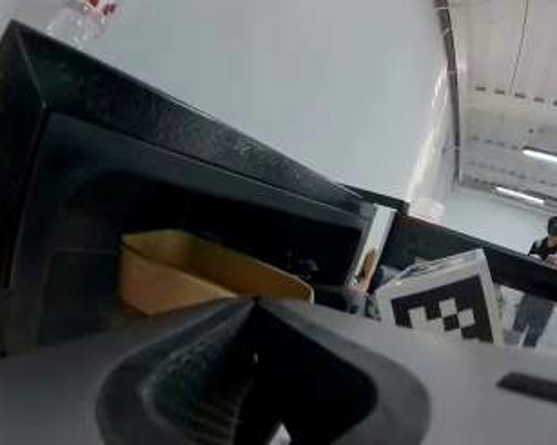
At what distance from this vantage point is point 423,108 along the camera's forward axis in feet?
6.304

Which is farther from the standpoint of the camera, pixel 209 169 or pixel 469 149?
pixel 469 149

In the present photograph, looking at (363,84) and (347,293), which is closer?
(347,293)

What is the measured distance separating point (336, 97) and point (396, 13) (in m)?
0.722

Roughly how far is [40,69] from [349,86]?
1022mm

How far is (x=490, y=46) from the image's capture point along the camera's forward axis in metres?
2.015

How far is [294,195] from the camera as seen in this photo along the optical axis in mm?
194

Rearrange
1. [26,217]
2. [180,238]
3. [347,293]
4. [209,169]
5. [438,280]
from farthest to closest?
[180,238] > [347,293] > [438,280] > [209,169] > [26,217]

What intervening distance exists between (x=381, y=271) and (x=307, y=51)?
675 mm

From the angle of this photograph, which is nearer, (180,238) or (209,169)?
(209,169)

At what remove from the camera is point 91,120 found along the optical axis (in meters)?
0.075

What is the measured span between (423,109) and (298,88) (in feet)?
5.691

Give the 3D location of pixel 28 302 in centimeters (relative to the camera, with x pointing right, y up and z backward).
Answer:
(-8.8, -3.4, -7.6)

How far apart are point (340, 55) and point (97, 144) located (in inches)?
36.64

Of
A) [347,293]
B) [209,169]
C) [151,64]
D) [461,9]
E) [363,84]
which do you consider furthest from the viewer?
[461,9]

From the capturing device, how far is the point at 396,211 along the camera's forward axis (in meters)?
0.329

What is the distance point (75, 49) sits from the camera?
0.200ft

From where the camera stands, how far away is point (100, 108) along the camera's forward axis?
2.98 inches

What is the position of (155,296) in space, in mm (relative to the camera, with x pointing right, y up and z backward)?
(-99, -64, -212)

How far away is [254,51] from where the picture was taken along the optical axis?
0.530 metres

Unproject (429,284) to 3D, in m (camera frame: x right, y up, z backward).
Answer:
(0.085, -0.037, -0.150)

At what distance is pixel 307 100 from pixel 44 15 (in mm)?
672

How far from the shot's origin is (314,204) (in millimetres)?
224
